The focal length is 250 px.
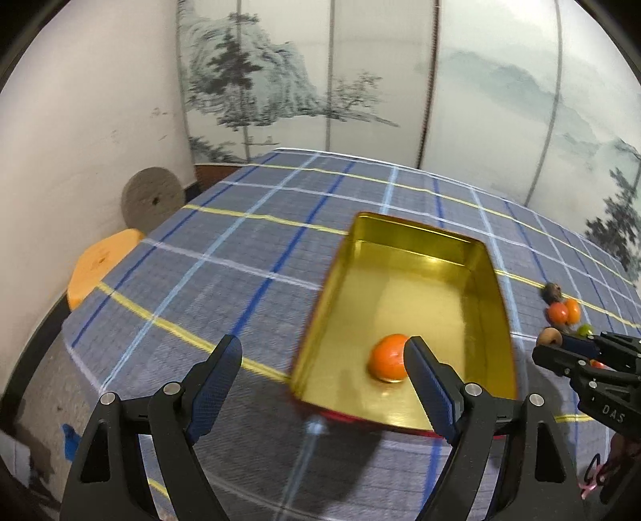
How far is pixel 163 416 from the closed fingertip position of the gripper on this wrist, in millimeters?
91

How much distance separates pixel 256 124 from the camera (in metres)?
1.14

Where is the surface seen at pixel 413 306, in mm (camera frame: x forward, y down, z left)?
(253, 39, -100)

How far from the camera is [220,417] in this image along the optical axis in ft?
0.54

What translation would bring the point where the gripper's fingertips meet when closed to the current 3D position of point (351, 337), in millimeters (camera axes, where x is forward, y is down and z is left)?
(96, 28, -30)

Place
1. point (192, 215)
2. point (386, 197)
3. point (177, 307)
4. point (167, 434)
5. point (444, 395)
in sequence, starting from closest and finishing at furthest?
point (167, 434) < point (444, 395) < point (177, 307) < point (192, 215) < point (386, 197)

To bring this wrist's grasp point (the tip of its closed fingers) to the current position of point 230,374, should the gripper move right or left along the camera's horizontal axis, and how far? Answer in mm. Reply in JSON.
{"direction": "left", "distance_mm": 39}

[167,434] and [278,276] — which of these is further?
[278,276]

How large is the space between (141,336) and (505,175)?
1.13m

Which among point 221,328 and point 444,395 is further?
point 221,328

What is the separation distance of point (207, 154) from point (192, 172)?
0.23 metres

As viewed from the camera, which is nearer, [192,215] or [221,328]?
[221,328]

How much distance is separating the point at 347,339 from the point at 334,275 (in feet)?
0.20

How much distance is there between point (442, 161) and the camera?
79.1cm

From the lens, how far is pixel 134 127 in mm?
963

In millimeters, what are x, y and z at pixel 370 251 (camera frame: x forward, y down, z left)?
(317, -26, -65)

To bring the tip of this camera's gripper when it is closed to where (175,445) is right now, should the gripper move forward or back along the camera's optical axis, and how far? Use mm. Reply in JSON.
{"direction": "back", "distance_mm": 86}

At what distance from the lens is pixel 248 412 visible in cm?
17.0

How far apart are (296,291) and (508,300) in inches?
10.90

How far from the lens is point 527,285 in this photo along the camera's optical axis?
0.909 ft

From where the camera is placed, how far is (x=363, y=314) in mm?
246

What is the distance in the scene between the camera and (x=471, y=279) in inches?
10.94

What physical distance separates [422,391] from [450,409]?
24 millimetres

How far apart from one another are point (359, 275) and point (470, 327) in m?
0.14

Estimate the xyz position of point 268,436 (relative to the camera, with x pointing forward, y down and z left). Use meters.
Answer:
(0.157, 0.128, 0.040)

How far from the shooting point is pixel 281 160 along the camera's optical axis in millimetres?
564

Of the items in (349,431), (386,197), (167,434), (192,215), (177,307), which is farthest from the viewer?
(386,197)
